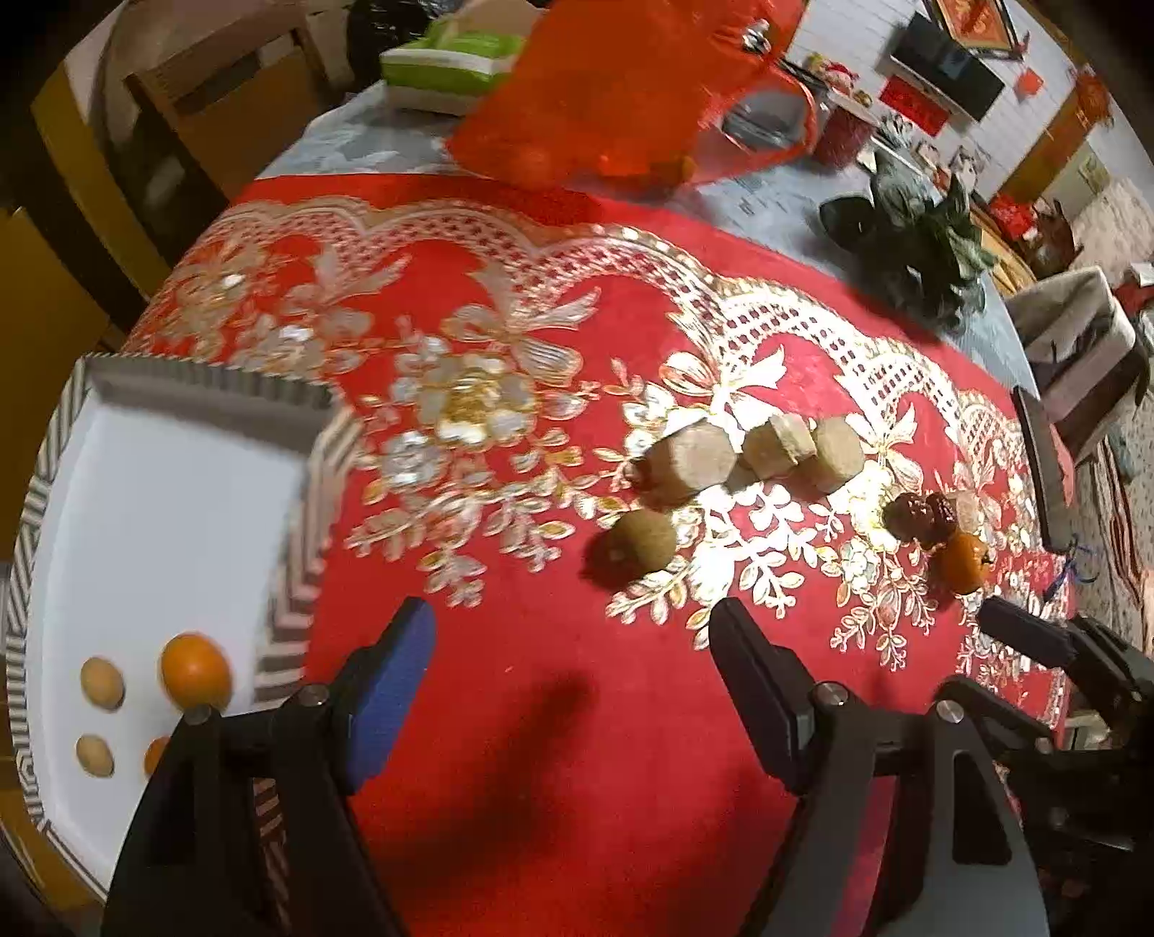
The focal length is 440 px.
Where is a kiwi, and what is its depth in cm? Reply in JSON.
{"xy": [639, 545], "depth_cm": 15.4}
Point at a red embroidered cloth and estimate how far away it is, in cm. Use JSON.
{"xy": [505, 721], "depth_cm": 14.6}
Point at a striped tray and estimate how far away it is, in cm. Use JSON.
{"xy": [311, 520], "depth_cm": 13.4}
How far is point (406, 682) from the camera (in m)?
0.091
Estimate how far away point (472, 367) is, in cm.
19.1
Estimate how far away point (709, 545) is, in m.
0.177
